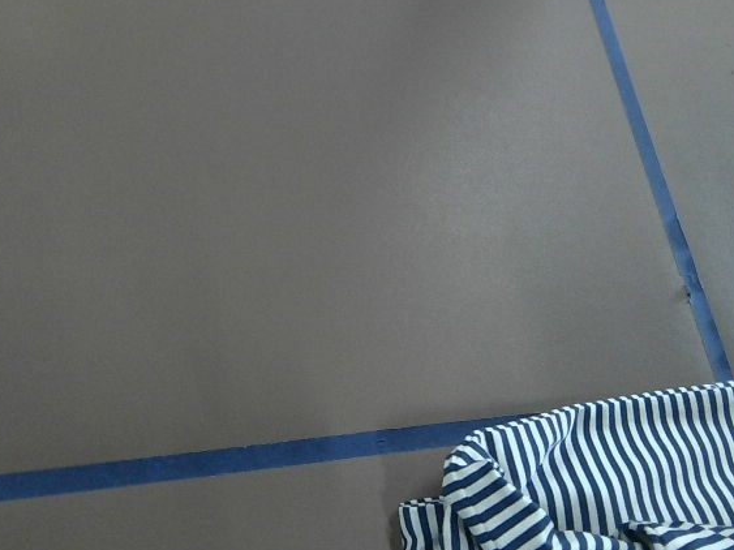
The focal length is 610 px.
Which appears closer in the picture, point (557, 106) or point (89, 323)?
point (89, 323)

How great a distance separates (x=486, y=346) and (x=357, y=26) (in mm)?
188

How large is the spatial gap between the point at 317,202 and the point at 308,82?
2.75 inches

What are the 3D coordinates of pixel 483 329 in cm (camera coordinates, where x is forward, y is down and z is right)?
(27.8, 2.5, 5.3)

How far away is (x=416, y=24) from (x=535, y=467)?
0.791 feet

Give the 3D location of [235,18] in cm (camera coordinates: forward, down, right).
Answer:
(32.6, -13.6, -7.0)

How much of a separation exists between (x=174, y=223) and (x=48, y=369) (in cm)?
8.1

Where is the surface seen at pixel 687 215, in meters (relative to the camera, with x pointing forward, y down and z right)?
(0.314, -0.031, 0.167)

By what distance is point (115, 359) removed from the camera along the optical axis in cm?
25.4

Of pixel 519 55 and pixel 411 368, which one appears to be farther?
pixel 519 55

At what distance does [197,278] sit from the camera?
0.27 metres

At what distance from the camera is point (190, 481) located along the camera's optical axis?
0.787 ft

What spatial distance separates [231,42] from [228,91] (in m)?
0.03

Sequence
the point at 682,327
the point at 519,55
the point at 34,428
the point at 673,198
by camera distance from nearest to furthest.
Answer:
the point at 34,428 < the point at 682,327 < the point at 673,198 < the point at 519,55

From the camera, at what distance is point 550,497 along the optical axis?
9.61 inches

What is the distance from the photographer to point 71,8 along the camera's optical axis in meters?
0.32

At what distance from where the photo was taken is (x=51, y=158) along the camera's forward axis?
0.28 m

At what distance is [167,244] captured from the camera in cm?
27.5

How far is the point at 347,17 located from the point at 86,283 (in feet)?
0.64

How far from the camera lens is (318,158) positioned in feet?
0.99

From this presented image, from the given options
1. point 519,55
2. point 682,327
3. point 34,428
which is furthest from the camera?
point 519,55

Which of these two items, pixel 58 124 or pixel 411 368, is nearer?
pixel 411 368

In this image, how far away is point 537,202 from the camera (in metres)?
0.31
